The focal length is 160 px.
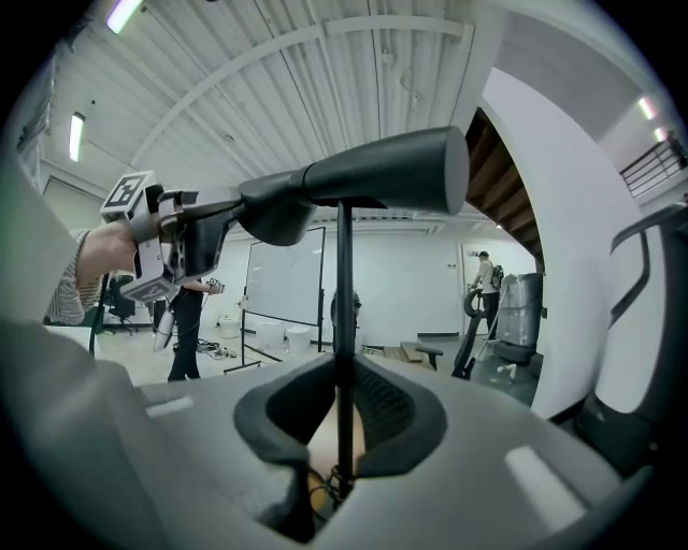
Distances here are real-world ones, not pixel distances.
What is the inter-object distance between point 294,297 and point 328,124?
196.1cm

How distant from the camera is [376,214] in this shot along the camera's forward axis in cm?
346.7

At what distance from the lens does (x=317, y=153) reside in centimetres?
191.6

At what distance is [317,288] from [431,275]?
2879mm

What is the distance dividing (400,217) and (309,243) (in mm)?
2705

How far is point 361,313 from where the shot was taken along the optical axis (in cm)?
344.8

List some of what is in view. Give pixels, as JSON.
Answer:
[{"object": "pole", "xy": [342, 291]}]

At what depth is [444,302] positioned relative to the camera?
318.7 centimetres

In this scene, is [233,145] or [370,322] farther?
[370,322]

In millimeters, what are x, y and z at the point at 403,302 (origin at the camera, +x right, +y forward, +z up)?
(1266, 3344, -614)

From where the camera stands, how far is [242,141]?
158.4 centimetres

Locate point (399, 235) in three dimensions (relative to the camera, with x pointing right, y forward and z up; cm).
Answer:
(126.8, 360.6, 88.4)

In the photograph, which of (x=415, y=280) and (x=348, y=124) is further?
(x=415, y=280)

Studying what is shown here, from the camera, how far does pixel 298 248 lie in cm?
161.5

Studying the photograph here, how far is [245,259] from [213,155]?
9.245 ft

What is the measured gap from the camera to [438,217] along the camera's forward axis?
288.0 centimetres

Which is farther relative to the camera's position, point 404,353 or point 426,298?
point 426,298

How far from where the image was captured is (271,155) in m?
1.893
